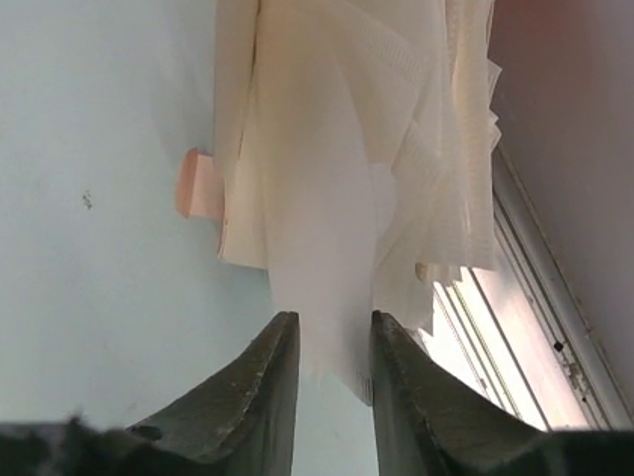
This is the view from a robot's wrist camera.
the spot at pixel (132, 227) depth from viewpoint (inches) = 10.8
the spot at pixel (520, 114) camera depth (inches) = 10.9
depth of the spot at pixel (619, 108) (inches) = 8.9
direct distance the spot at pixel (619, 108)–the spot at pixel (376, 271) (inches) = 5.3
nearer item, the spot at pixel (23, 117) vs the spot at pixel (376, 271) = spot at pixel (376, 271)
